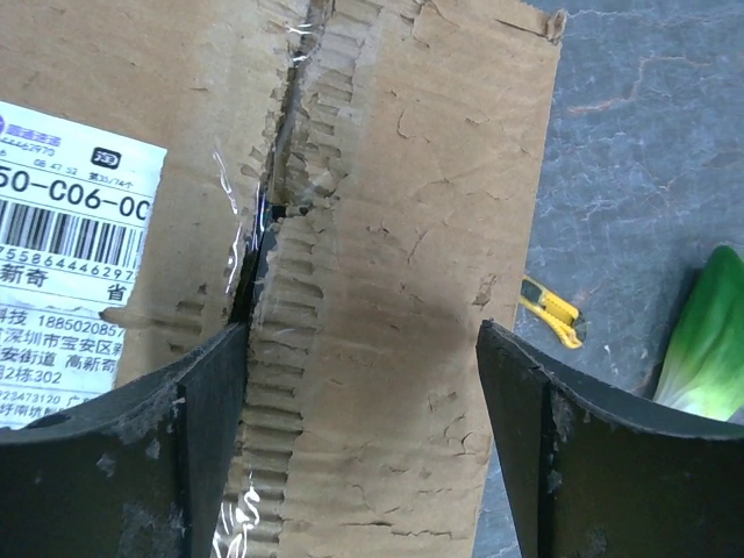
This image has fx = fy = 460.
Question: Taking max over x of the image's centre point and the yellow cutter, which would be picked, the object or the centre?
Answer: the object

Question: Gripper shoves the yellow cutter sideways, camera view: which way does it go, right or left?
Answer: right

